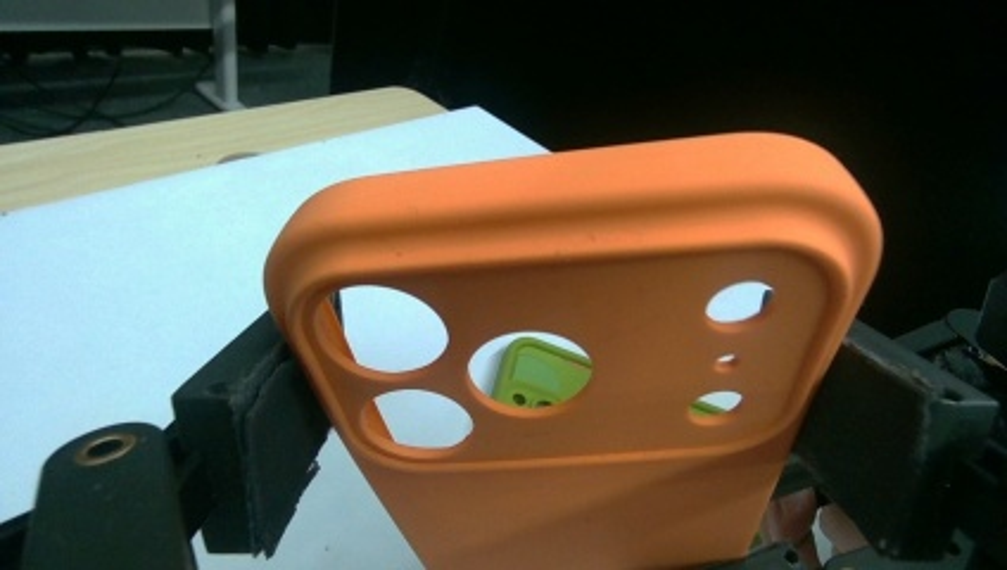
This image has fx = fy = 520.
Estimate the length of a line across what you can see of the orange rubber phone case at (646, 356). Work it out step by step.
True size ≈ 7.3 cm
Opposite edges: (319, 395), (843, 334)
Apparent size = sqrt((843 - 319)^2 + (395 - 334)^2) = 528 px
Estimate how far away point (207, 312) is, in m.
0.254
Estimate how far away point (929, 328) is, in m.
0.148
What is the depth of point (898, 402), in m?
0.064
